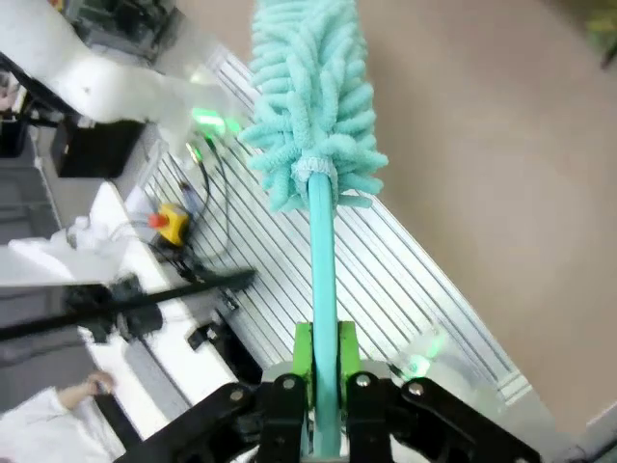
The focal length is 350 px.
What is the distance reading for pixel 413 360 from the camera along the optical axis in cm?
62.3

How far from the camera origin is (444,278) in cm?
59.9

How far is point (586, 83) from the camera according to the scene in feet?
1.097

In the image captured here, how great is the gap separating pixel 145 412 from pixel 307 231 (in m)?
0.793

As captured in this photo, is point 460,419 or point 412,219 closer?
point 460,419

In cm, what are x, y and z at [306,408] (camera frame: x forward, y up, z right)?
(9.6, -5.1, 0.0)

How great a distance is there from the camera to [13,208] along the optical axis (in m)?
2.566

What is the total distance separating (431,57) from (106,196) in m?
0.901

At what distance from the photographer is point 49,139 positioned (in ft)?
9.386

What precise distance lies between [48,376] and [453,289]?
3.614 m

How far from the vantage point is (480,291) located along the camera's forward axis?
446 mm

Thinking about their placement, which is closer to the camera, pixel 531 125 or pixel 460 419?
pixel 460 419

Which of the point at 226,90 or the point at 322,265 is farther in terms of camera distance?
the point at 226,90

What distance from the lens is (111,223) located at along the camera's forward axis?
0.886 m

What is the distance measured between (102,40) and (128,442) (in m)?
2.125

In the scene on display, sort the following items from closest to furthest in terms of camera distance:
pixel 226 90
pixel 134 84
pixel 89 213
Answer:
pixel 134 84, pixel 226 90, pixel 89 213

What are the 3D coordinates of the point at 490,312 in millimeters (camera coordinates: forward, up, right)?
(441, -103, 262)

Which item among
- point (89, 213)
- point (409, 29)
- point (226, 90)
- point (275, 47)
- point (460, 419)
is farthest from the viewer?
point (89, 213)

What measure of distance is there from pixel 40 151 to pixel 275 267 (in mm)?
3785

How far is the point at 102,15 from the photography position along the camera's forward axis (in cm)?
174.7

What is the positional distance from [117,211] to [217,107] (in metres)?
0.416

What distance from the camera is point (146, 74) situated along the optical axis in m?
0.572

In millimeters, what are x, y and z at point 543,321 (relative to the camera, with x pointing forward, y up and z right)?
(403, -117, 336)
